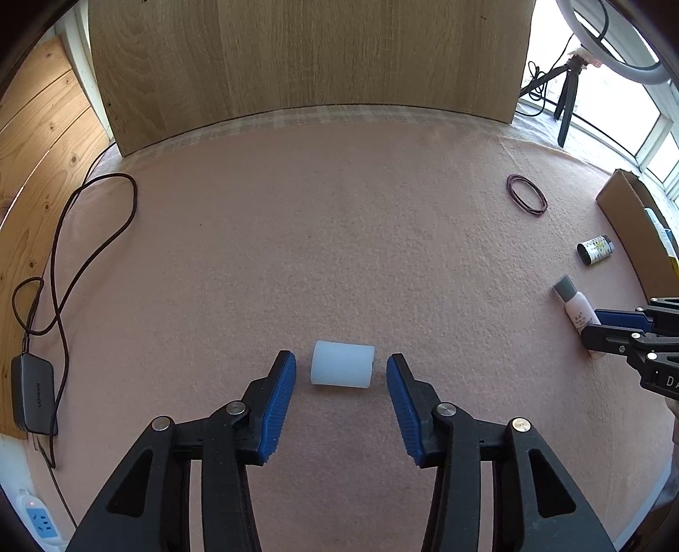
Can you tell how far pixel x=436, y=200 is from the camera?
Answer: 18.0 cm
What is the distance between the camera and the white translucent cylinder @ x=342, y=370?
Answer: 11.7 cm
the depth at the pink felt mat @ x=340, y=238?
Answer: 16.2 cm
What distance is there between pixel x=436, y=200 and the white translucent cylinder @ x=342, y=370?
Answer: 14.1 cm
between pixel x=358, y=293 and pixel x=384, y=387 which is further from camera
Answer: Pixel x=358, y=293
